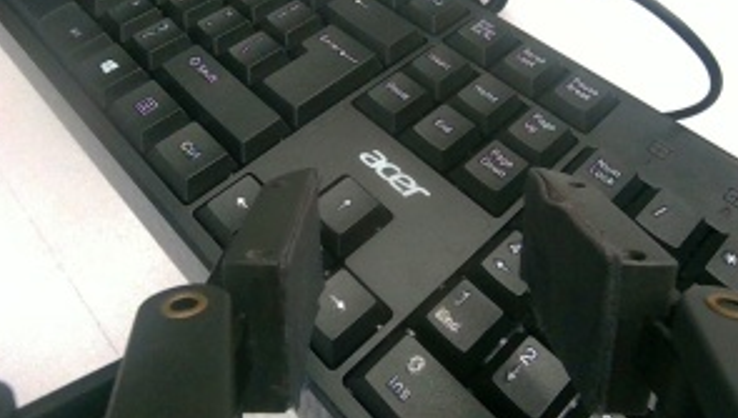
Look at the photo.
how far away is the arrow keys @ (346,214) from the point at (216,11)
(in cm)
roughly 9.8 centimetres

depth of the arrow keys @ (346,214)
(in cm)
roughly 14.0 centimetres

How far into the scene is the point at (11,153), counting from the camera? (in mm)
roughly 176 millimetres

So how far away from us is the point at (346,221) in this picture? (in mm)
roughly 139 millimetres

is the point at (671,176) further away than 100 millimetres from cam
yes

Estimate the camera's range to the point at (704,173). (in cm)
roughly 14.8 centimetres

